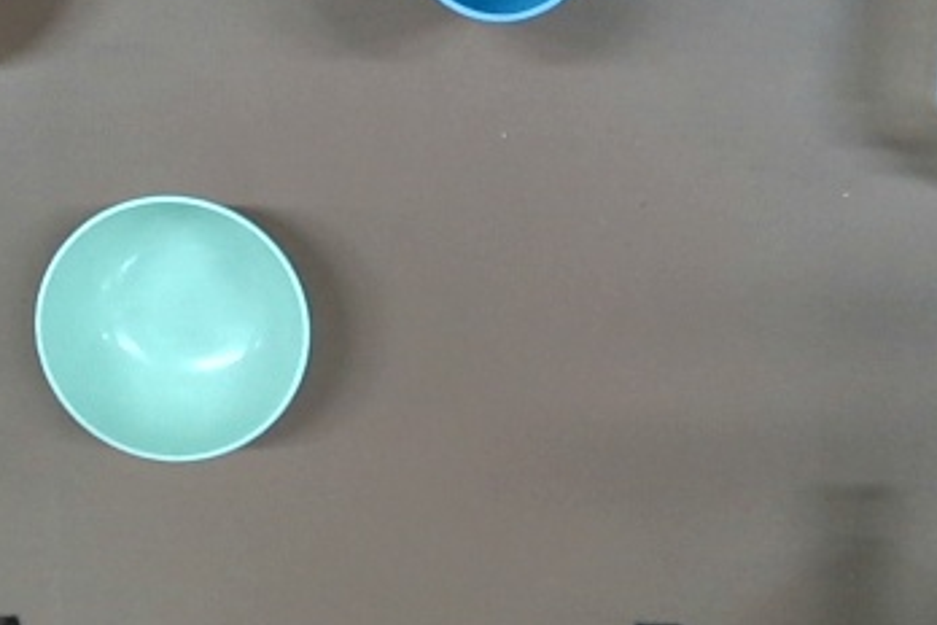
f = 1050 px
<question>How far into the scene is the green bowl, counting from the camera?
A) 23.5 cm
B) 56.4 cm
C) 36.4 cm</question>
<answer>B</answer>
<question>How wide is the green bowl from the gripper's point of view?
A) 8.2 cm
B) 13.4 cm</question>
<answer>B</answer>
